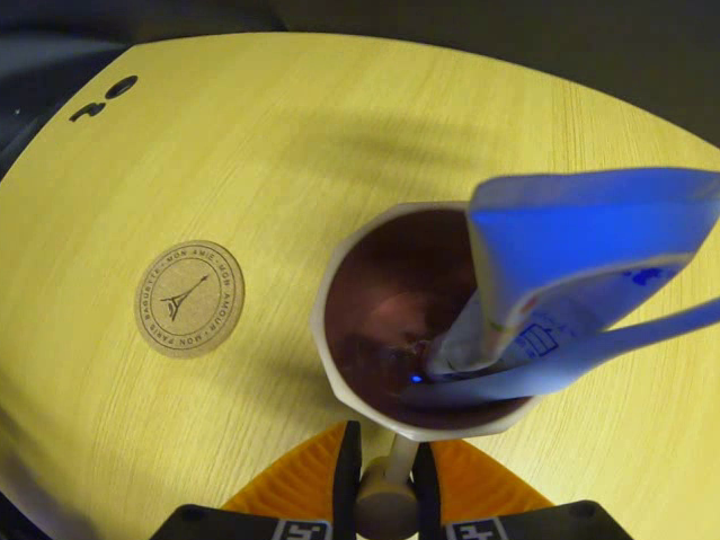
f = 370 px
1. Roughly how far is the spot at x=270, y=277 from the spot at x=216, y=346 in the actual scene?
Roughly 6.2 centimetres.
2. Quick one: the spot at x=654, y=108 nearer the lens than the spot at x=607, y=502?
No.
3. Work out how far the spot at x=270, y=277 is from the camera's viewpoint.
Roughly 22.9 centimetres.
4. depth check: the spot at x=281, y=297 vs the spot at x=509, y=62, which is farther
The spot at x=509, y=62.
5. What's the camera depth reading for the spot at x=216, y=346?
Roughly 21.3 centimetres.
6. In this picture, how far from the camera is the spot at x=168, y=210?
Roughly 25.9 centimetres.
